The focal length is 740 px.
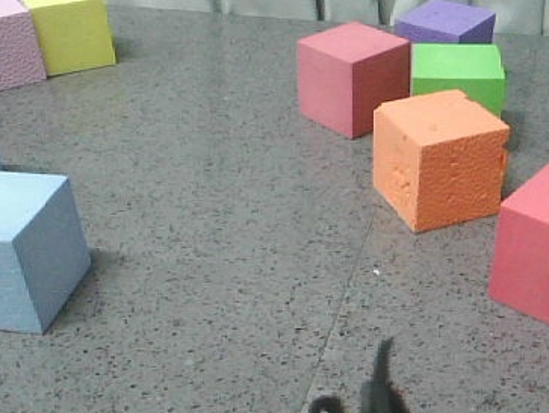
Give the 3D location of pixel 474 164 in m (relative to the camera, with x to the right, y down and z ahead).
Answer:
(0.118, -0.025, 0.433)

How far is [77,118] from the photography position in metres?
0.606

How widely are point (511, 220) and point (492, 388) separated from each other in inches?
3.25

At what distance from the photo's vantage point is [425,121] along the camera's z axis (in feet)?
1.438

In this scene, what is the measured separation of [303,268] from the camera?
0.425 m

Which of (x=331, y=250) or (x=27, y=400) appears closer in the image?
(x=27, y=400)

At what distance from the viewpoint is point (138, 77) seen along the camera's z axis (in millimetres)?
670

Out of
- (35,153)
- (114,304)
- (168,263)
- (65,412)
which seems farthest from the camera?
(35,153)

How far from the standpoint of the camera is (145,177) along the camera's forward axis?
1.712 ft

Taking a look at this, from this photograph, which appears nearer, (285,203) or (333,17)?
(285,203)

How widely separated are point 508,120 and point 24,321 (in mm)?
378

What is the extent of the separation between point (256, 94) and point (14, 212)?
290 millimetres

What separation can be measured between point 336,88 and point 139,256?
196 millimetres

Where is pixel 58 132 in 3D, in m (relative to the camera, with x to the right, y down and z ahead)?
(-0.162, -0.055, 0.587)

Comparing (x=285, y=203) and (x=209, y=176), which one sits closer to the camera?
(x=285, y=203)

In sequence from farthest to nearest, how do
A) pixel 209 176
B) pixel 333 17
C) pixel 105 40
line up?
pixel 333 17
pixel 105 40
pixel 209 176

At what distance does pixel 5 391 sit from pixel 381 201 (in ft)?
0.806

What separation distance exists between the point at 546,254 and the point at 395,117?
136mm

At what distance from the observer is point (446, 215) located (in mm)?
446

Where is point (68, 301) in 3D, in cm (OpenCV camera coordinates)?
(-11.1, 5.2, 41.4)

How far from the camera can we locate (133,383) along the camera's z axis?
359 millimetres

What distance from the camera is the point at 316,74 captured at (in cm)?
55.7

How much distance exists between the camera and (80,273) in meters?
0.427
